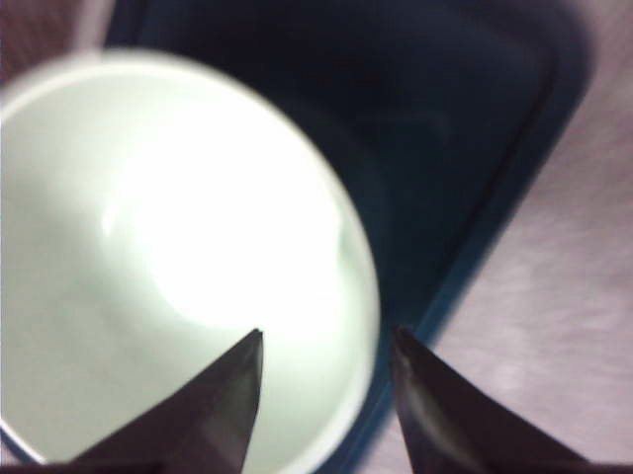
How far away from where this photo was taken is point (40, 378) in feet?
0.51

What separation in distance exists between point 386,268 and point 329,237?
0.081 feet

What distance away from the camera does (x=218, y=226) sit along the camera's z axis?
0.17 meters

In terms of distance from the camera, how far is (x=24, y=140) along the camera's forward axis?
5.04 inches

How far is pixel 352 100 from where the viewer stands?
15.8 cm

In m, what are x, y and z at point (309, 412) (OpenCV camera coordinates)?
(-0.005, 0.056, 0.143)

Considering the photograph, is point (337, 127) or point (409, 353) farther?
point (337, 127)

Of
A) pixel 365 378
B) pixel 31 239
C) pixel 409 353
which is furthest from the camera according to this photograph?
pixel 31 239

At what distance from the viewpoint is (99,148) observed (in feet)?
0.49

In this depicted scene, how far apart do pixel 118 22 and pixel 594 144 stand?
17.3 cm

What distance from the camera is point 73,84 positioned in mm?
119

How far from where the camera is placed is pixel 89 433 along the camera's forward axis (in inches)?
6.15

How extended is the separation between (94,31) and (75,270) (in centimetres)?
8.9

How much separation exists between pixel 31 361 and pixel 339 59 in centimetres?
14.9

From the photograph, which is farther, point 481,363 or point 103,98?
point 481,363

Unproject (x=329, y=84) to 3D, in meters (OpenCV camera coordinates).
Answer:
(0.002, -0.053, 0.158)

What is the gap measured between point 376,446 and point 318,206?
10.7 cm

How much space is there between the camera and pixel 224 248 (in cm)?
17.7

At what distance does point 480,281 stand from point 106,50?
6.45 inches

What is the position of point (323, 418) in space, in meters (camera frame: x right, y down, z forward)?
(0.000, 0.054, 0.133)

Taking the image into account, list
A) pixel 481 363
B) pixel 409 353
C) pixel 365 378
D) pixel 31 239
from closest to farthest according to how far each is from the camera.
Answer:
pixel 409 353 → pixel 365 378 → pixel 31 239 → pixel 481 363

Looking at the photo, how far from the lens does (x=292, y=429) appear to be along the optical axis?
143mm
